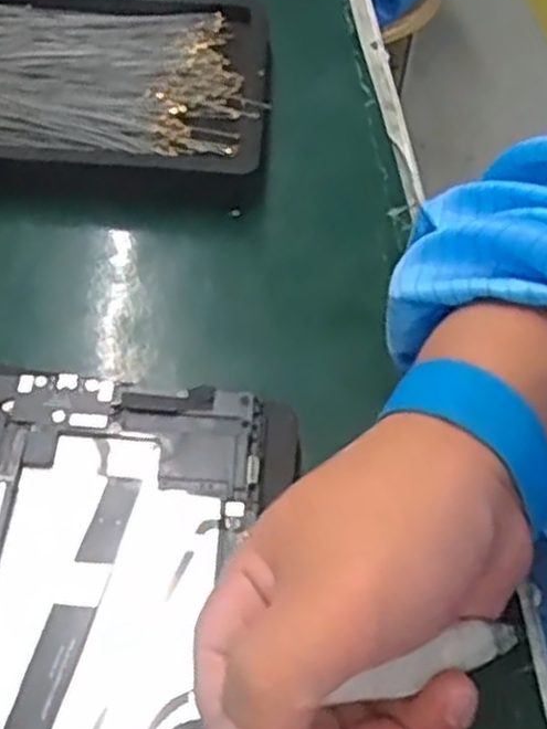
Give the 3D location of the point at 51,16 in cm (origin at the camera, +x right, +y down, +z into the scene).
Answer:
(-12.3, -19.3, 47.7)

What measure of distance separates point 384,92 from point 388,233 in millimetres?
115

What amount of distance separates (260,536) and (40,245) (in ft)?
0.745

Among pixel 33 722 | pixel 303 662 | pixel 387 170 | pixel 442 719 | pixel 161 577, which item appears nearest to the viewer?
pixel 303 662

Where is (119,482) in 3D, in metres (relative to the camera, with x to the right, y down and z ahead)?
(-0.055, 0.042, 0.313)

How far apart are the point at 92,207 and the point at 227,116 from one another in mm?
87

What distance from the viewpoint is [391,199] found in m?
0.436

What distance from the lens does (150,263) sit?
0.409m

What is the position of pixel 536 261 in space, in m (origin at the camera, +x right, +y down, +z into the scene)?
(0.074, -0.030, 0.257)

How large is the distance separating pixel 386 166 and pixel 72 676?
0.962ft

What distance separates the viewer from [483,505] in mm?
231

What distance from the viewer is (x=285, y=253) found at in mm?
404

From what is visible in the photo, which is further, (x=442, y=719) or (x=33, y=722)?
(x=33, y=722)

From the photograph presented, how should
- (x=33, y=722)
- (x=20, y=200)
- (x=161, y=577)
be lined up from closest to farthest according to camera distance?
(x=33, y=722), (x=161, y=577), (x=20, y=200)

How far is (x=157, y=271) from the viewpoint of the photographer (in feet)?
1.335

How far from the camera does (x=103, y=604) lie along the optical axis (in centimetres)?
28.9

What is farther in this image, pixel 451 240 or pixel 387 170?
pixel 387 170

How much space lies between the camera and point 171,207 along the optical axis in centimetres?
41.7

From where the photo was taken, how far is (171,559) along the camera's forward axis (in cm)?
30.0

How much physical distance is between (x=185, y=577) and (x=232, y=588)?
0.209ft

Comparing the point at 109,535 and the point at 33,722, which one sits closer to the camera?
the point at 33,722

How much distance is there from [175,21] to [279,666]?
390 mm

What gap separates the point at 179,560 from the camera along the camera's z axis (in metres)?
0.300
